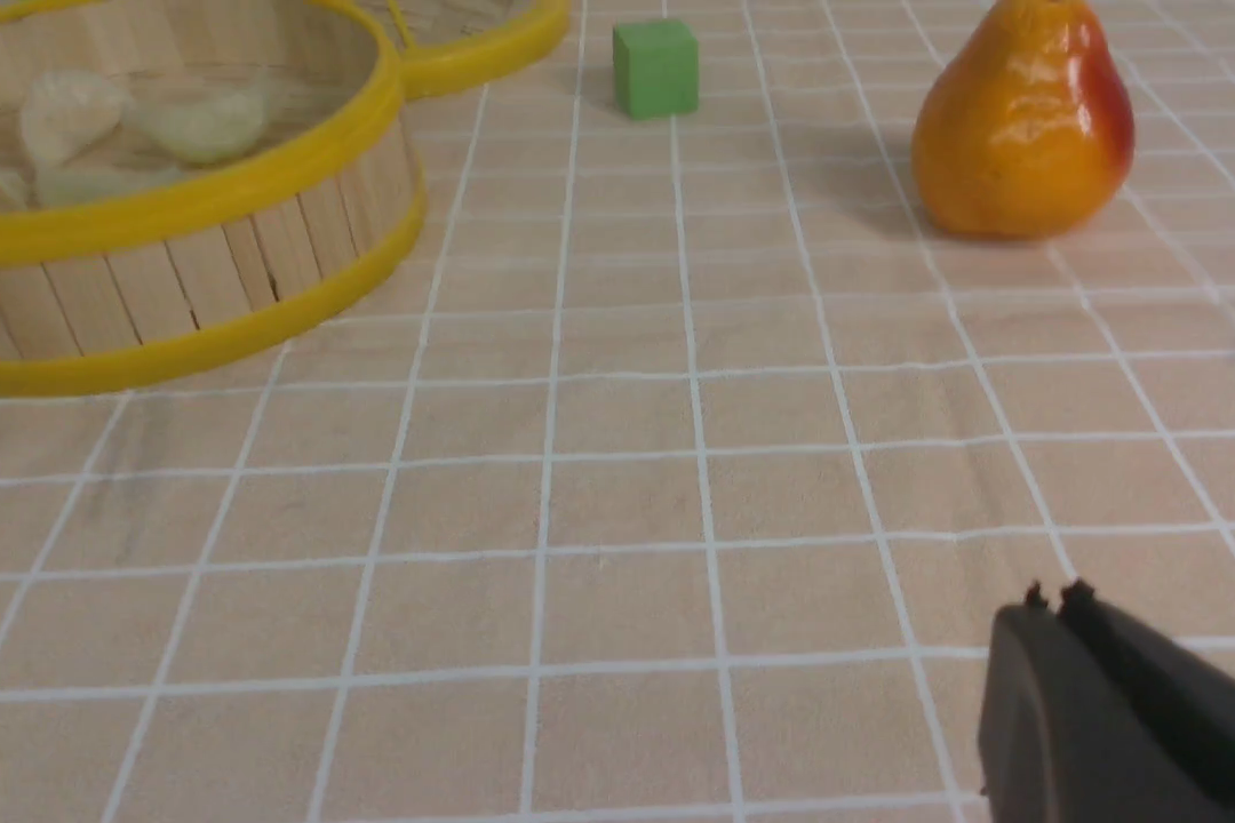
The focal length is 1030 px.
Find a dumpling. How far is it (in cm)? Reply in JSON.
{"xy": [71, 112], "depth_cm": 44.2}
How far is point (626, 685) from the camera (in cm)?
26.2
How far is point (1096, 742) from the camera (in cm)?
8.4
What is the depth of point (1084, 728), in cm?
8.6
